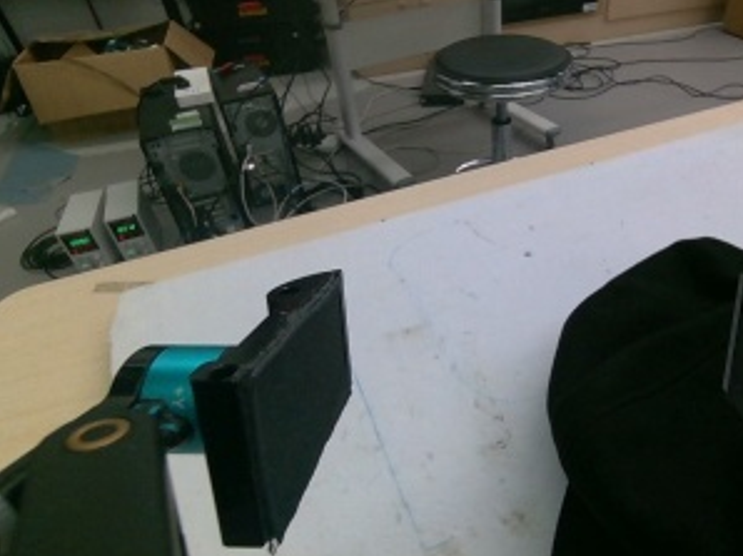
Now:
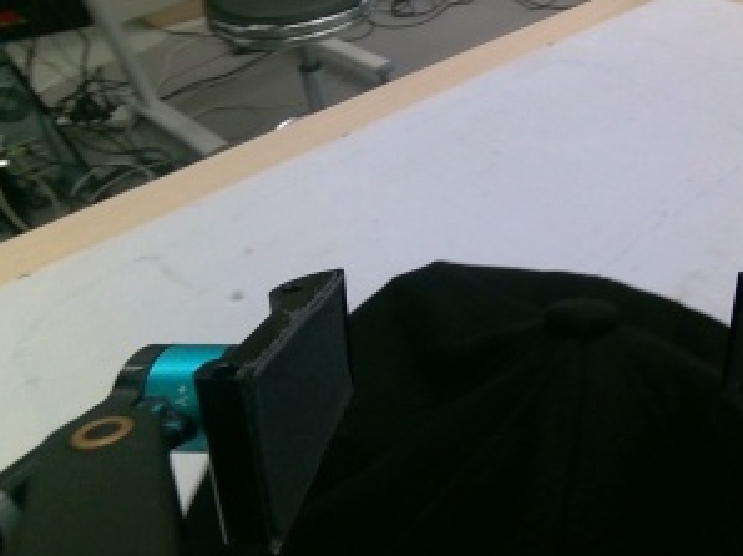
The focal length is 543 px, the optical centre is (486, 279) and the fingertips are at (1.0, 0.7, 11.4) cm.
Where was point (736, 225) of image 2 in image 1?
out of view
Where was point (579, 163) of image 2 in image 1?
out of view
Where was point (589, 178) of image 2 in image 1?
out of view
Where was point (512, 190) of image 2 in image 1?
[728, 218]
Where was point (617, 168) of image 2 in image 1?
out of view
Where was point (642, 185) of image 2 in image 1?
out of view
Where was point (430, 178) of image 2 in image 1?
[661, 202]
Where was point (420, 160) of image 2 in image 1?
[651, 190]
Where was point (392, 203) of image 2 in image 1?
[633, 214]
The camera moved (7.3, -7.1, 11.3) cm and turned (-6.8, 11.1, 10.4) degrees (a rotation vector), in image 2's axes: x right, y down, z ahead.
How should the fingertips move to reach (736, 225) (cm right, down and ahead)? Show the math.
In image 1: out of view, so can't triangulate
Estimated depth ~ 29.9 cm
Right of the camera = (x - centre x) * depth / focal length = (736 - 486) * 29.9 / 543 = 13.8 cm
Down from the camera = (y - centre y) * depth / focal length = (225 - 279) * 29.9 / 543 = -3.0 cm
Offset = (right, down, depth) - fingertips = (13.8, -3.0, 29.9) - (1.0, 0.7, 11.4) = (12.8, -3.7, 18.5) cm
Between the fingers? no
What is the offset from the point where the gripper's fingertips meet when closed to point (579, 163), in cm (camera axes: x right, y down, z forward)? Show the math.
In image 1: out of view, so can't triangulate
Estimated depth ~ 34.3 cm
Right of the camera = (x - centre x) * depth / focal length = (579 - 486) * 34.3 / 543 = 5.9 cm
Down from the camera = (y - centre y) * depth / focal length = (163 - 279) * 34.3 / 543 = -7.3 cm
Offset = (right, down, depth) - fingertips = (5.9, -7.3, 34.3) - (1.0, 0.7, 11.4) = (4.9, -8.0, 22.9) cm
Between the fingers? no
